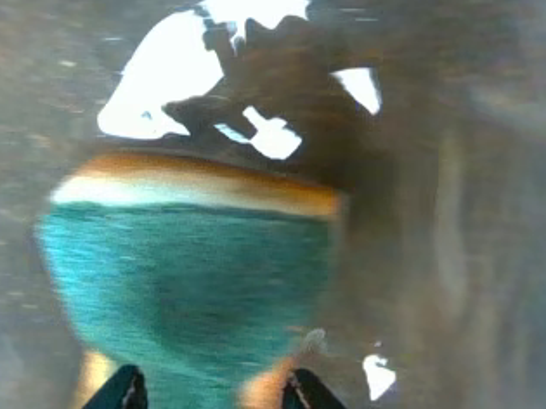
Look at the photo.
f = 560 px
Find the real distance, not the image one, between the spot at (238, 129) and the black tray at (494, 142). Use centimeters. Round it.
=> I get 6 centimeters.
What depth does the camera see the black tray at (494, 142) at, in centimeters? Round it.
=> Around 13 centimeters.
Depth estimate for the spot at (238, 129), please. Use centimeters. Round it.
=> The spot at (238, 129) sits about 12 centimeters away.
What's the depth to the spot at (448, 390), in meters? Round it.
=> About 0.14 meters.
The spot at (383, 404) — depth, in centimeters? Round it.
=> It's about 14 centimeters away.
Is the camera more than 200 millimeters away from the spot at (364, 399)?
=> no
